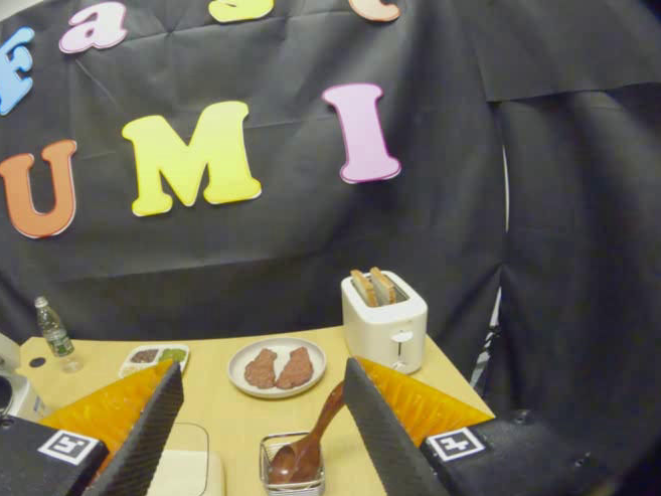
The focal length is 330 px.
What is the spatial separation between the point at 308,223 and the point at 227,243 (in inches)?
8.71

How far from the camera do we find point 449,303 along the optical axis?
0.946m

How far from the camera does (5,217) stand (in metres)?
0.576

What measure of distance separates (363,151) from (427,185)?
210 millimetres

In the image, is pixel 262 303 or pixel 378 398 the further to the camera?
pixel 262 303

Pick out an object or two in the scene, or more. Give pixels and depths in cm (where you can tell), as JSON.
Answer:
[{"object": "bottle", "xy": [51, 332], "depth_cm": 50.7}, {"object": "toaster", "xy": [386, 319], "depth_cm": 51.0}, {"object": "wooden spoon", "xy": [312, 445], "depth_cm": 32.2}, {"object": "plate", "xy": [277, 367], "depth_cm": 62.5}, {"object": "small wire holder", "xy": [293, 479]}]

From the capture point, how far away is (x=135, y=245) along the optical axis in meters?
0.765

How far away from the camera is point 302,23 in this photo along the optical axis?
746 millimetres

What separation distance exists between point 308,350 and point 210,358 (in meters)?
0.226

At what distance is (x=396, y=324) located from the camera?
509 millimetres

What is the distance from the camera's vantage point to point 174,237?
2.587 feet

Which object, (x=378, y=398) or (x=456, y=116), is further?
(x=456, y=116)

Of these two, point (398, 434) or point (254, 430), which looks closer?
point (398, 434)

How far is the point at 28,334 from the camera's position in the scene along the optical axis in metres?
0.673

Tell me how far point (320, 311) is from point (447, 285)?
39.2cm

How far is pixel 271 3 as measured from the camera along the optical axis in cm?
71.6

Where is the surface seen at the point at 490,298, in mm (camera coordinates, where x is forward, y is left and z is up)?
(968, -540, -186)

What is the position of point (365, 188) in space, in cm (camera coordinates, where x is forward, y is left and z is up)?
(85.3, -9.8, 17.7)
